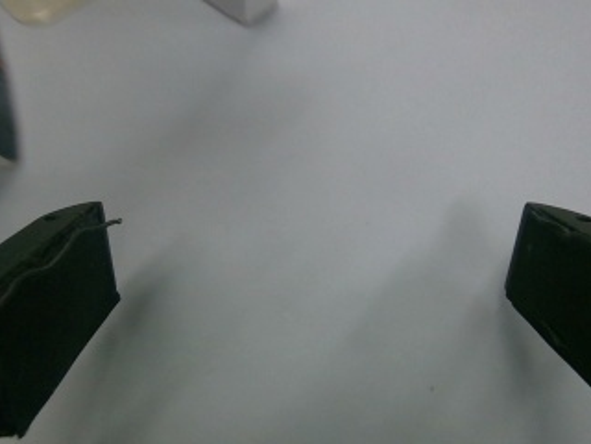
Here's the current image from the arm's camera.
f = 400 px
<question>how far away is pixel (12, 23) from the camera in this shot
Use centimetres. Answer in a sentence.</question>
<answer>In camera coordinates, pixel (12, 23) has a depth of 14 centimetres.</answer>
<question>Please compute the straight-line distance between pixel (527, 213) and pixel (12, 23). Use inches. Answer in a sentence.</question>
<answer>Between pixel (527, 213) and pixel (12, 23), the distance is 7 inches.</answer>
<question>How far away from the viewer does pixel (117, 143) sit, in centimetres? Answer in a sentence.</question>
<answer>From the viewpoint of this photo, pixel (117, 143) is 12 centimetres away.</answer>
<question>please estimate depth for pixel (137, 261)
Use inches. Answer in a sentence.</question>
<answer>Pixel (137, 261) sits 4 inches from the camera.</answer>
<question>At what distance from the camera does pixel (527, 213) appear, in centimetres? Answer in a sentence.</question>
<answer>The camera sees pixel (527, 213) at a depth of 8 centimetres.</answer>
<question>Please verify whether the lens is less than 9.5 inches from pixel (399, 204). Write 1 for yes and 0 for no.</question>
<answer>1</answer>
